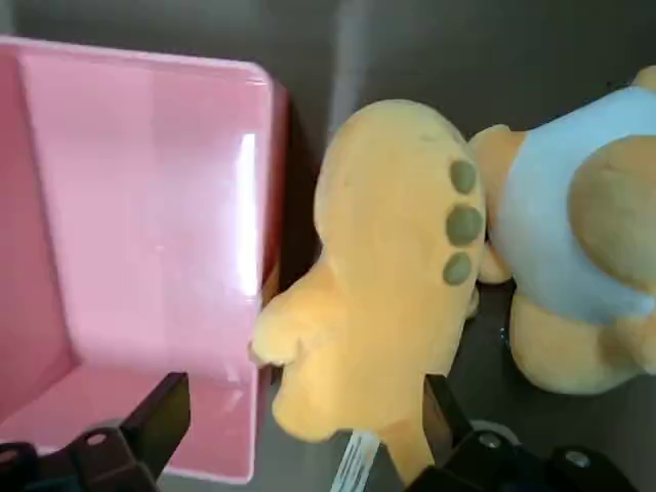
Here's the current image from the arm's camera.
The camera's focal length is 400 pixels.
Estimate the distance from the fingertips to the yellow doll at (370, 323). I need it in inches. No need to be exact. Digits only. 4
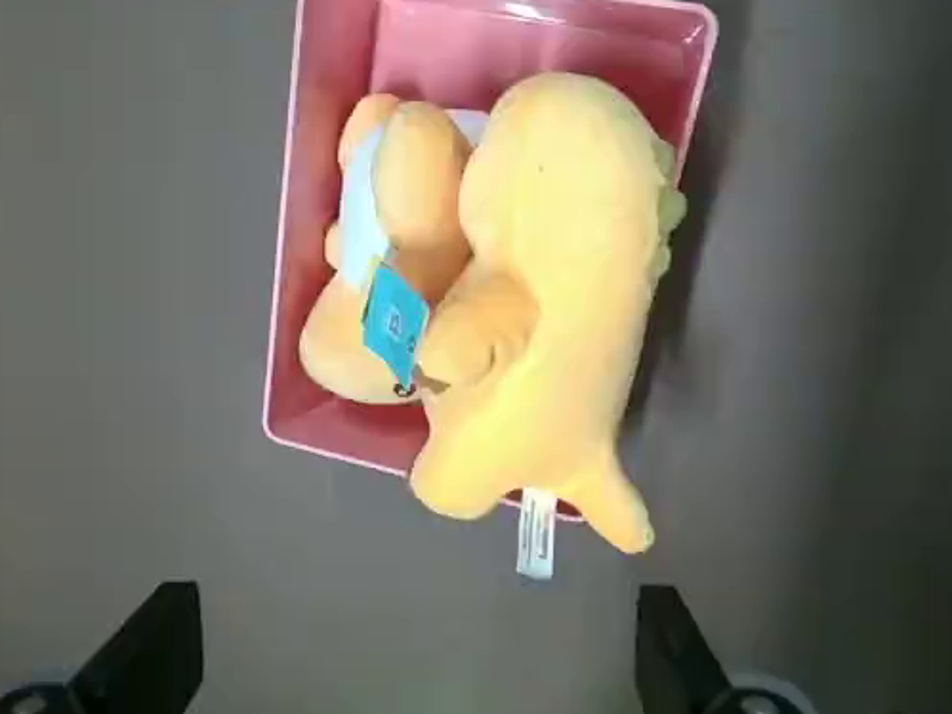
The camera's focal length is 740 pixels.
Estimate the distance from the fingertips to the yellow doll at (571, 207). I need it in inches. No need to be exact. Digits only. 10
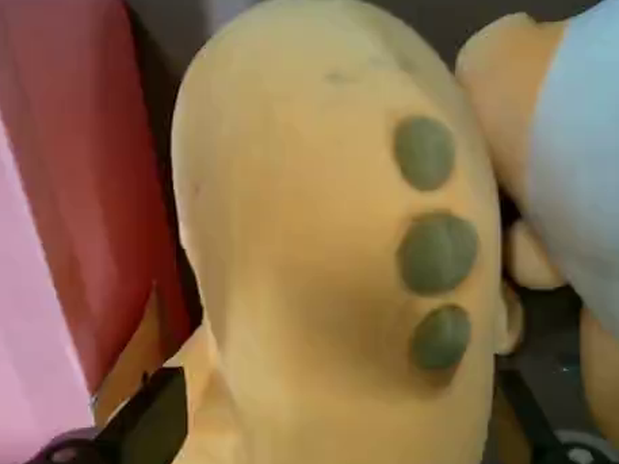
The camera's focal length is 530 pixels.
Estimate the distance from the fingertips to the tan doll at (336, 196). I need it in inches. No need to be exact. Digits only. 2
